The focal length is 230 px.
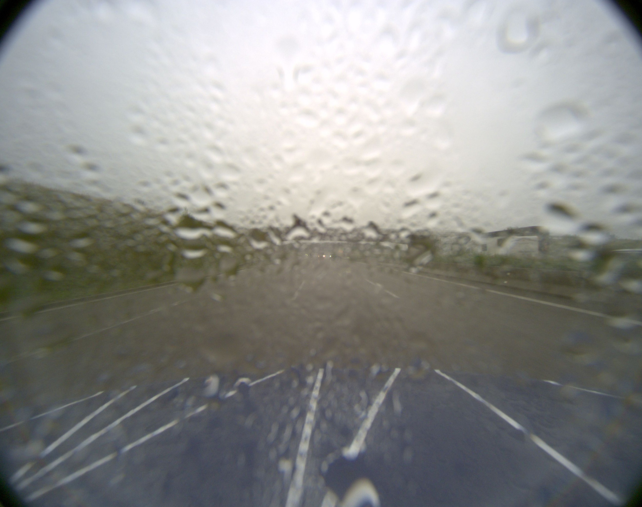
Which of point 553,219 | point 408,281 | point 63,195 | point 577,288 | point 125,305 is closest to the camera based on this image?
point 577,288

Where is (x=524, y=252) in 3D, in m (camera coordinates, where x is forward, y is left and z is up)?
(16.84, -15.11, 0.26)

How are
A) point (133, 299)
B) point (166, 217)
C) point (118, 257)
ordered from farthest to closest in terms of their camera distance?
point (166, 217) → point (118, 257) → point (133, 299)

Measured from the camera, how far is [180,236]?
29772 mm

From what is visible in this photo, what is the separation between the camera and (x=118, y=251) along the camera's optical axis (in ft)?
57.5

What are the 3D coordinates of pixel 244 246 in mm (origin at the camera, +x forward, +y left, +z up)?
(51828, 17899, 2275)

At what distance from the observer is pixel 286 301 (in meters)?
8.08

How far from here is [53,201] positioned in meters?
18.5

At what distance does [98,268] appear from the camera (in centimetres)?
1440

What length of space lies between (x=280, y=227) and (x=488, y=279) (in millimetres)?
62772

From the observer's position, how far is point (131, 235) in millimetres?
20136

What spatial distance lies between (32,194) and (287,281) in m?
21.4

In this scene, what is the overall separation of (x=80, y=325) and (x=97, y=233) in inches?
652

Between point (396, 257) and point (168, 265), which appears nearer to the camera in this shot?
point (168, 265)

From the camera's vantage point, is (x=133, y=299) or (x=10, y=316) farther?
(x=133, y=299)

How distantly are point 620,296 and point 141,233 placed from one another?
30.1 meters

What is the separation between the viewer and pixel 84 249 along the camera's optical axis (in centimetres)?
1475

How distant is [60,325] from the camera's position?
5972 millimetres

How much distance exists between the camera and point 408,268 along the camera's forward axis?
1960 cm

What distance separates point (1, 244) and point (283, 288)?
14.3 metres

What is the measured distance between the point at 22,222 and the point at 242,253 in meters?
29.6

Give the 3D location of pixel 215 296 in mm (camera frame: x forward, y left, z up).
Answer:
(9348, 4415, -1700)

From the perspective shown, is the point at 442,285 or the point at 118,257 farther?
the point at 118,257
